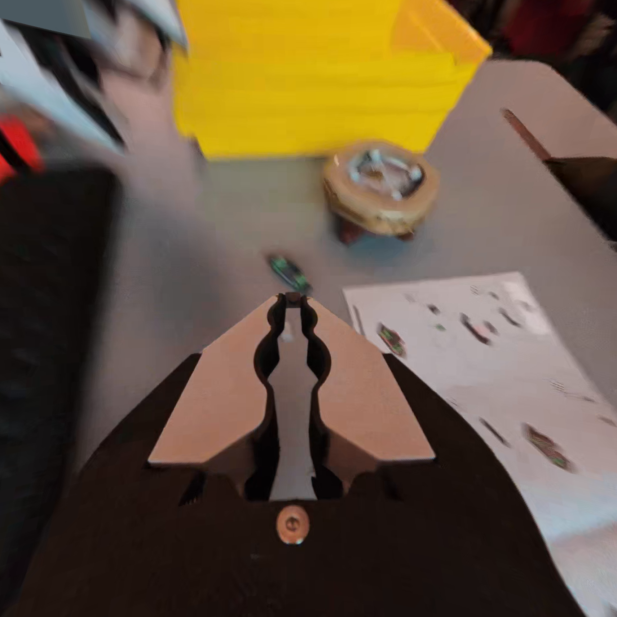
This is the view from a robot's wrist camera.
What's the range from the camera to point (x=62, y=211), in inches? 9 in
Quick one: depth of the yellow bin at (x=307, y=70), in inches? 10 in
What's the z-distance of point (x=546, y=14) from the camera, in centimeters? 224 cm
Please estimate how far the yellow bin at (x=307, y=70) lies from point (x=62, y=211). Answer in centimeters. 24 cm
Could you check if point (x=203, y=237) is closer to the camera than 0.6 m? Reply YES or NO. YES
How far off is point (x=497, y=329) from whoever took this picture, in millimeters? 252 mm
